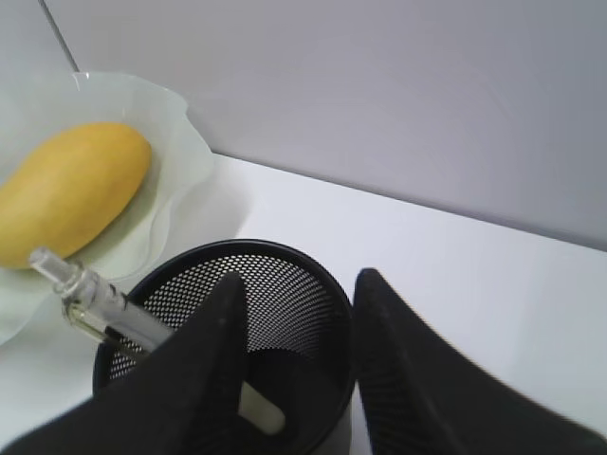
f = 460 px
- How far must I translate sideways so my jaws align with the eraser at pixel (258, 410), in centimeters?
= left by 1.6
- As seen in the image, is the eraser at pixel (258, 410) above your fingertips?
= no
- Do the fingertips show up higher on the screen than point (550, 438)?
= yes
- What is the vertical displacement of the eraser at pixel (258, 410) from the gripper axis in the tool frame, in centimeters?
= down by 6.9
